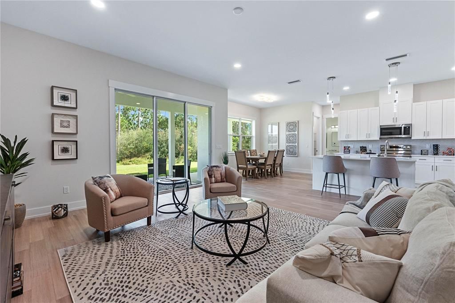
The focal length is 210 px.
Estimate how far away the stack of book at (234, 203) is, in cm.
240.4
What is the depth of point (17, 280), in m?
1.629
